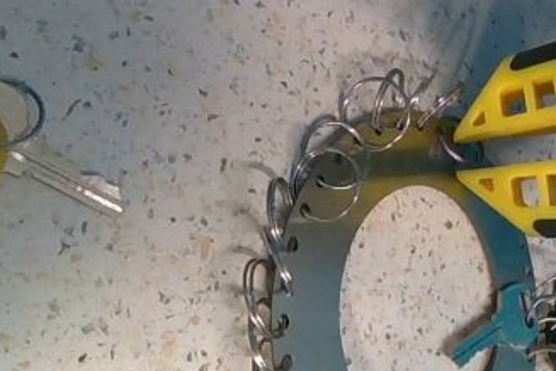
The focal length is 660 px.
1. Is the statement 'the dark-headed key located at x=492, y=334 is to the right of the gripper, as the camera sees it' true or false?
true
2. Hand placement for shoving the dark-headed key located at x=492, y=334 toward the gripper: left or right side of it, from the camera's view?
right
